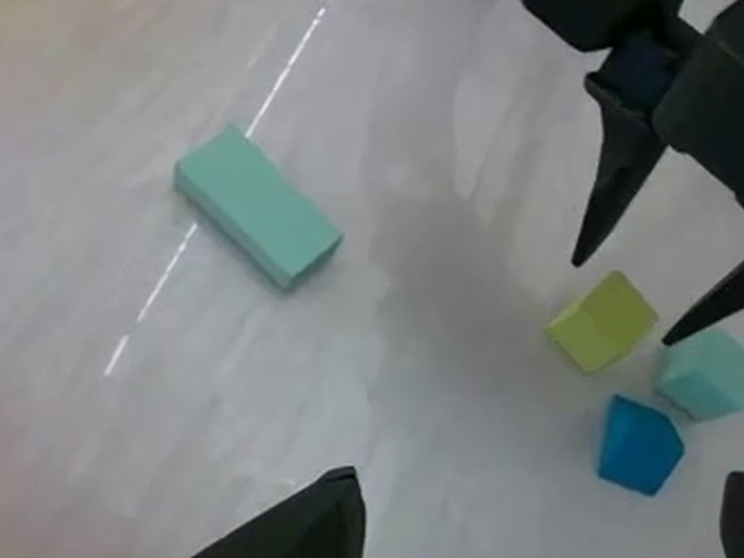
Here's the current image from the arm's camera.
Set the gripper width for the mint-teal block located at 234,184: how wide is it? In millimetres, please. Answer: 29
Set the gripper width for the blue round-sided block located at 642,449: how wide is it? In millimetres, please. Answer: 35
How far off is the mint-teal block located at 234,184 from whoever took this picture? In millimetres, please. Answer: 267
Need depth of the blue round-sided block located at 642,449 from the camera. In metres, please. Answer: 0.311
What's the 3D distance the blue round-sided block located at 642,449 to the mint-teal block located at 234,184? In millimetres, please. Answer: 195
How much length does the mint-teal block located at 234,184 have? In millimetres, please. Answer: 60
